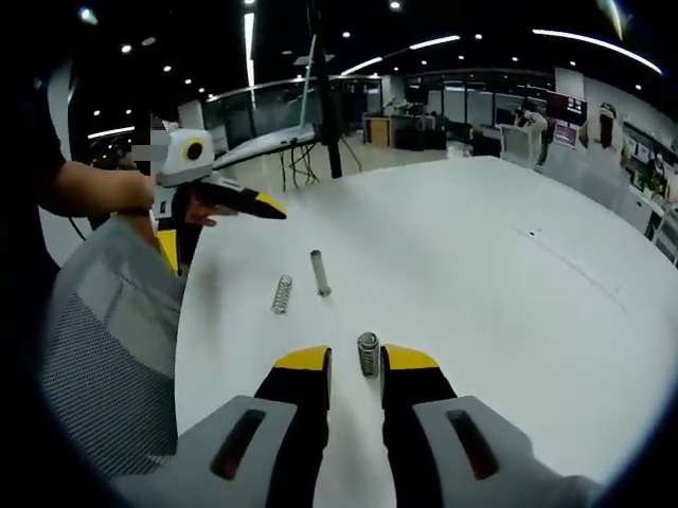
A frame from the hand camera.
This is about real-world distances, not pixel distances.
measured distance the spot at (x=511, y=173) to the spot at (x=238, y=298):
942 millimeters
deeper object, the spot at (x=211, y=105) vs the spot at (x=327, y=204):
the spot at (x=211, y=105)
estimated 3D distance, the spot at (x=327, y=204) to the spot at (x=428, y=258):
273 millimeters
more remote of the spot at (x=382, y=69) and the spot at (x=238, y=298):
the spot at (x=382, y=69)
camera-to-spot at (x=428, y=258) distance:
302 millimeters
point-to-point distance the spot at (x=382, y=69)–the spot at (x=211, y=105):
4587 millimeters
